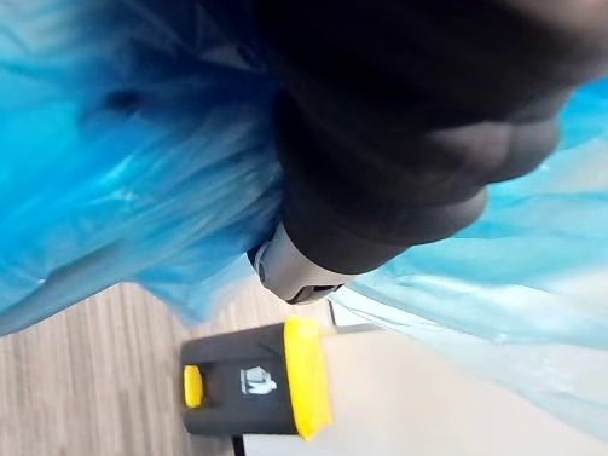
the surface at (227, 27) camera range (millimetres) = 80
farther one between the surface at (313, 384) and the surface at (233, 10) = surface at (313, 384)
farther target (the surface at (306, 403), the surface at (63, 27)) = surface at (306, 403)
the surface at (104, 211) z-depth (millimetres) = 93
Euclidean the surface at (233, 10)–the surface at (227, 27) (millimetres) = 4
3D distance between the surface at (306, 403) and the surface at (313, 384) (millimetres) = 82
